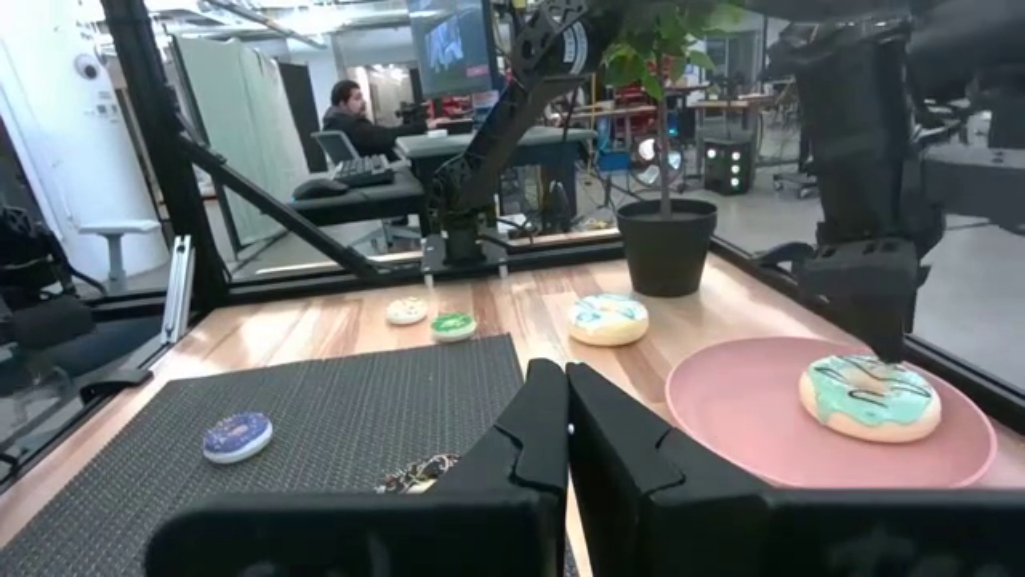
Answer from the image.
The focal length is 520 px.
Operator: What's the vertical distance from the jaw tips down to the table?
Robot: 17.5 cm.
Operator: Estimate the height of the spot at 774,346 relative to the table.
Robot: 1.7 cm.
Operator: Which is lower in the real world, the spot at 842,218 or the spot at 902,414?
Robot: The spot at 902,414.
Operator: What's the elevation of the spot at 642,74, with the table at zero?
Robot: 24.8 cm.
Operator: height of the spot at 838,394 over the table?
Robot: 2.6 cm.
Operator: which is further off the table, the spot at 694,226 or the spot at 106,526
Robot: The spot at 694,226.
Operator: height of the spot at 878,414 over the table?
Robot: 2.3 cm.
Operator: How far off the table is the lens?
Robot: 23.0 cm.
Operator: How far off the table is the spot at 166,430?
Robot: 0.0 cm.
